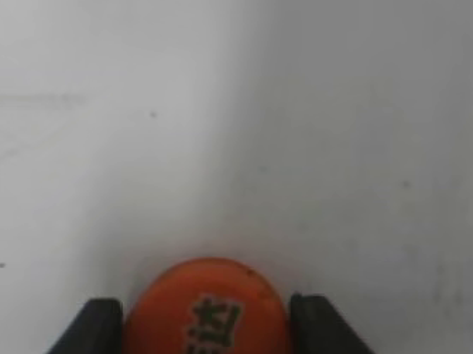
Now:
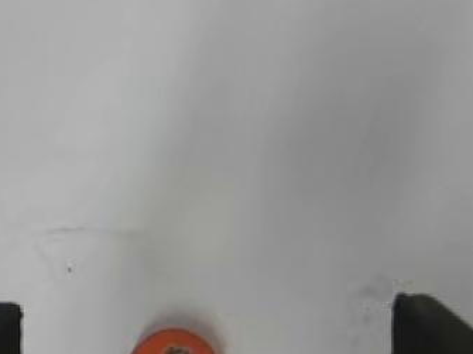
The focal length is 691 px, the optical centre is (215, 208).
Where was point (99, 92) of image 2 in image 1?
out of view
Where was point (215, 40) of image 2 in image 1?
out of view
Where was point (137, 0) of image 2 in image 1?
out of view
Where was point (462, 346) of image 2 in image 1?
on the gripper
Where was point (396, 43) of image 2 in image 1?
out of view
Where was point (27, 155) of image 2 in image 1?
out of view
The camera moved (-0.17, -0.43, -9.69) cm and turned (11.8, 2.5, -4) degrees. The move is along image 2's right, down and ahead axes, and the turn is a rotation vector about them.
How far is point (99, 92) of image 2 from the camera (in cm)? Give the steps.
Same point in image 1: out of view, so can't triangulate
Depth by eye ~ 22.5 cm
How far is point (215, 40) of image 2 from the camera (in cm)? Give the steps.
Same point in image 1: out of view, so can't triangulate
Depth by eye ~ 22.4 cm
